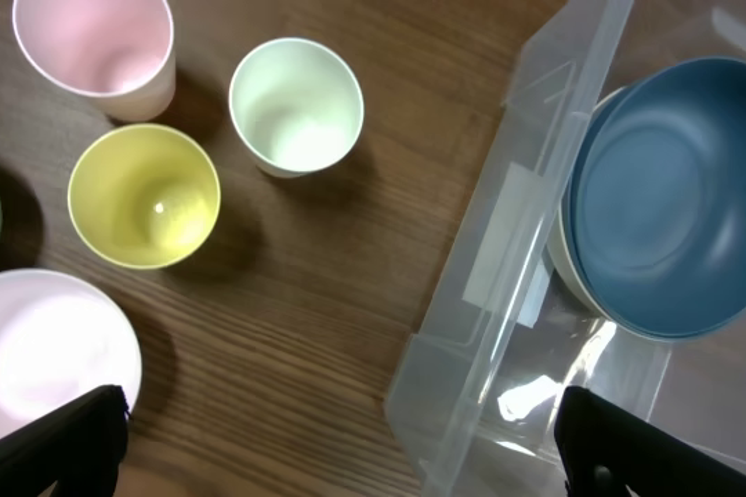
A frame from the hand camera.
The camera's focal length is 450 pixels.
the container at 637,42 offset left or right of the fingertips:
right: 238 millimeters
fingers-to-pink cup at 93,42 vertical offset, tool frame:
up: 66 millimeters
Wrist camera up/down from the tool axis toward the container at 637,42:
up
TCP lateral offset to the yellow cup at 142,188:
left: 137 millimeters
the pink cup at 93,42 left-right relation to gripper:
left
gripper approach distance the pink cup at 93,42:
253 millimeters
